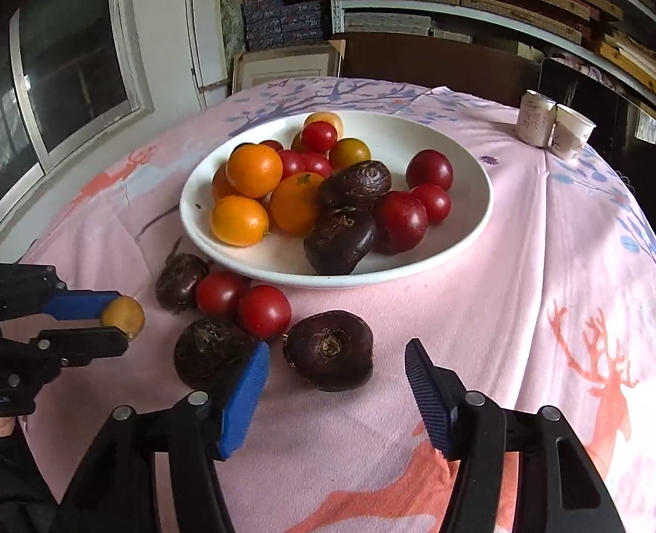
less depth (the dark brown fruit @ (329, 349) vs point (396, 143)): the dark brown fruit @ (329, 349)
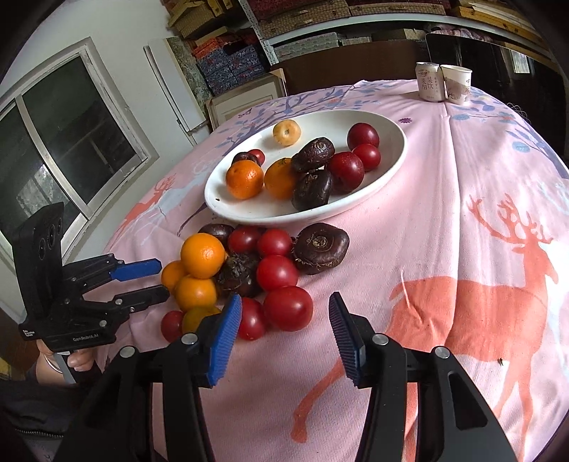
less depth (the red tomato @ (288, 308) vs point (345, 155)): the red tomato @ (288, 308)
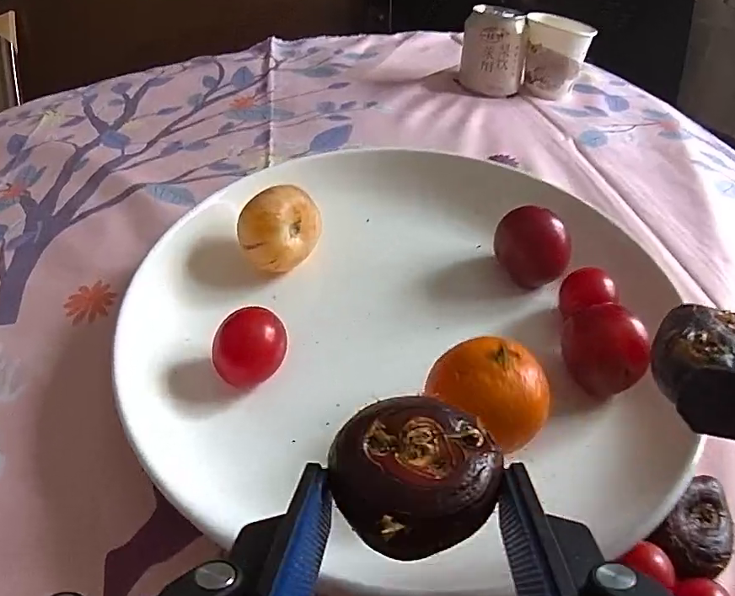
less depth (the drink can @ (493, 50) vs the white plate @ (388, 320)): the white plate
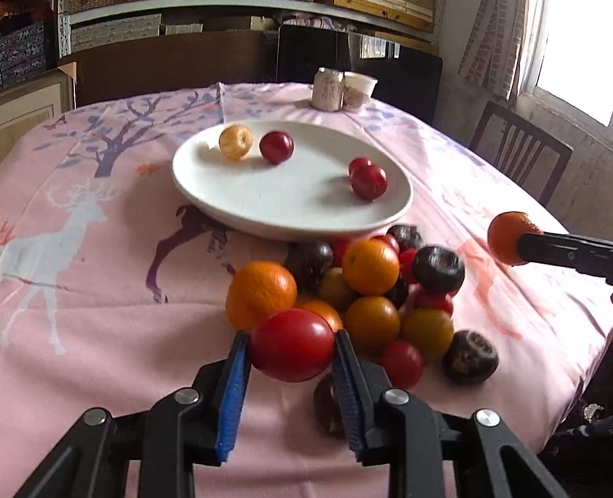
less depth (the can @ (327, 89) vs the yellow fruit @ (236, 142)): the yellow fruit
